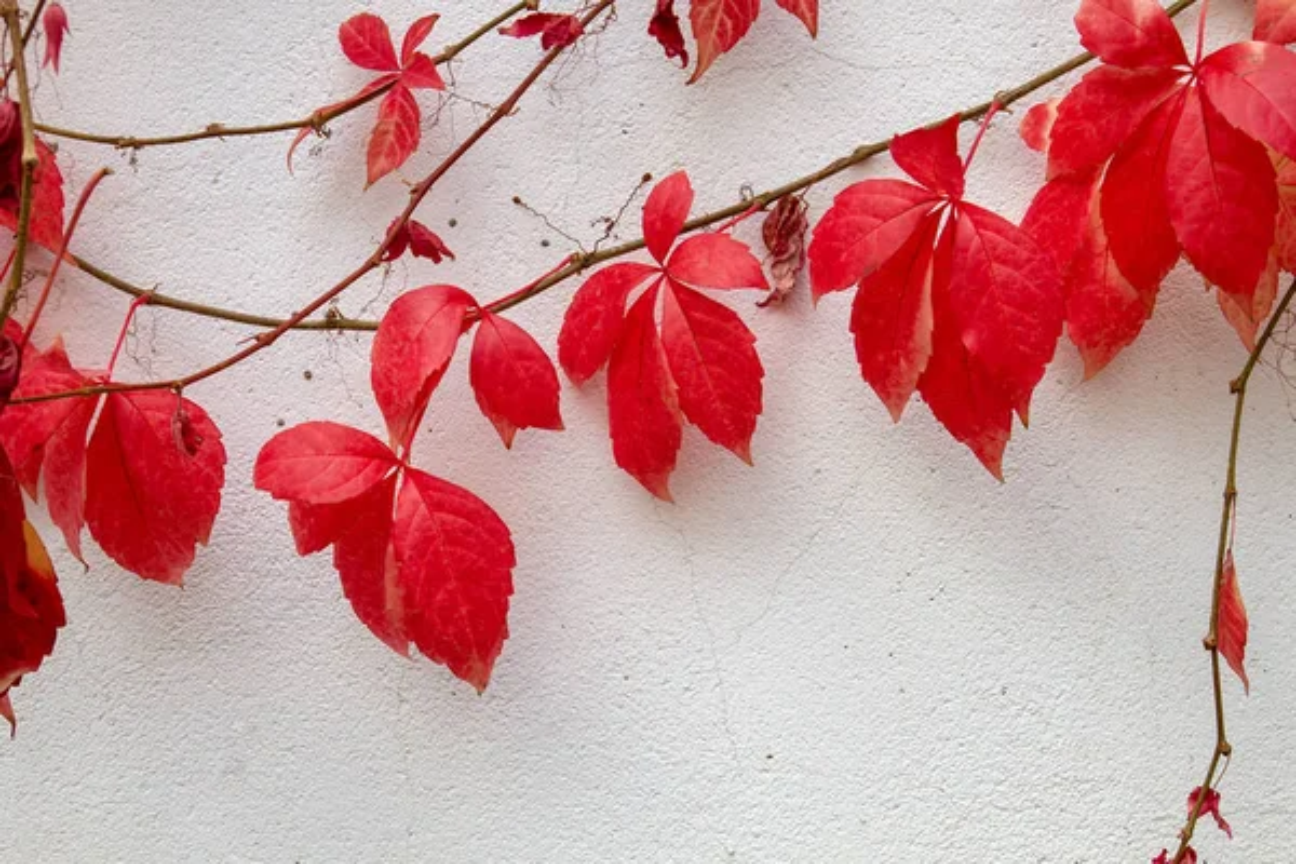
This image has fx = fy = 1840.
How long does the pink-tinged leaf @ [962, 376] measure from end to end in millimeters? Answer in JSON.
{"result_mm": 93}
Planning a pinch grasp on the orange-red leaf @ [513, 379]: how wide is it in millimeters? Answer in JSON.
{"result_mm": 31}
What's the span of the orange-red leaf @ [513, 379] along its longest direction in millimeters? Answer in JSON.
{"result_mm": 48}
